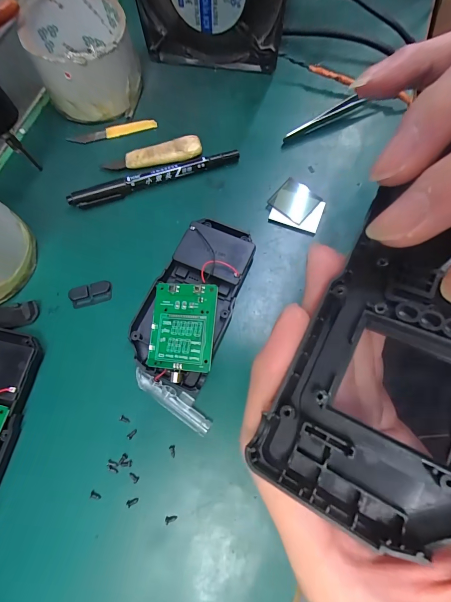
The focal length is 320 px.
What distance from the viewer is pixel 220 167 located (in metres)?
0.260

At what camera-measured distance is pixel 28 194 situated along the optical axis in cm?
25.4

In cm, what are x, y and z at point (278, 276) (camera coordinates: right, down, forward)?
(3.9, -1.8, 23.1)

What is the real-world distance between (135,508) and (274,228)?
0.208 metres

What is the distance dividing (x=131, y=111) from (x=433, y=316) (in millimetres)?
291

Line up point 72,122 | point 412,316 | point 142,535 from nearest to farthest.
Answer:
point 412,316, point 142,535, point 72,122

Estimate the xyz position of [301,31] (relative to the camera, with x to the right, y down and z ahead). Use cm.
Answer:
(6.9, -24.5, 28.8)

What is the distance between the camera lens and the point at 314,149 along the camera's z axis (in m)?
0.266

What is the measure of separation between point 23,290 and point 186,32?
0.255m

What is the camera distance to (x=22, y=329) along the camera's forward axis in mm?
222

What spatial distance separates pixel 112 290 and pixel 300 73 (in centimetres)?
25.2

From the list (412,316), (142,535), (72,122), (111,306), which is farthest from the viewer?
(72,122)

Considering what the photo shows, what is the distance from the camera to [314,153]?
264 millimetres

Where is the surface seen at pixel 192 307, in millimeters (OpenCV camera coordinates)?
(-21, 4, 205)

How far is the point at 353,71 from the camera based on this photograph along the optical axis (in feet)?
0.969

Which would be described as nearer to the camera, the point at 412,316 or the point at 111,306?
the point at 412,316

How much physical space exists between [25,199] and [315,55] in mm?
290

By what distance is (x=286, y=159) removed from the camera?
0.877 feet

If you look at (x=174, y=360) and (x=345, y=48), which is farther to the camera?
(x=345, y=48)

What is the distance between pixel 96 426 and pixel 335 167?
0.862 feet

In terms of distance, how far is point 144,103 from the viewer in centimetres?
28.7

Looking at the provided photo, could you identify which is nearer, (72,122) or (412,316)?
(412,316)

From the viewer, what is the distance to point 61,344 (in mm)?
219
